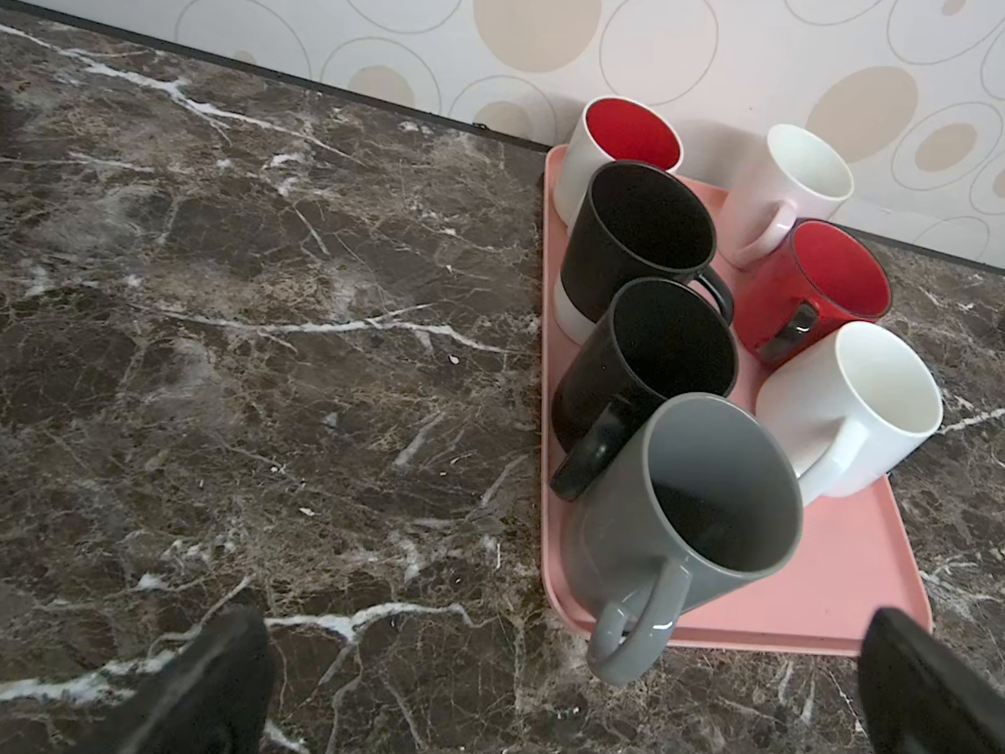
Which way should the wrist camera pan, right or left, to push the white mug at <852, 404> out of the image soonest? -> left
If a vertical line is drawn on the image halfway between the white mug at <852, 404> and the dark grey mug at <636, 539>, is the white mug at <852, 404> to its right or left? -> right
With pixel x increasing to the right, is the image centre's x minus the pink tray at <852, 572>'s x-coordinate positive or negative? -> negative
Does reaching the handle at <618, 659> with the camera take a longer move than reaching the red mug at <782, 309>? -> no
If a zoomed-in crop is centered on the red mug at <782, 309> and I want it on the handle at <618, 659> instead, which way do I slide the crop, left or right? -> left
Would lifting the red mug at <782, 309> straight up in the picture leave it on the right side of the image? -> yes
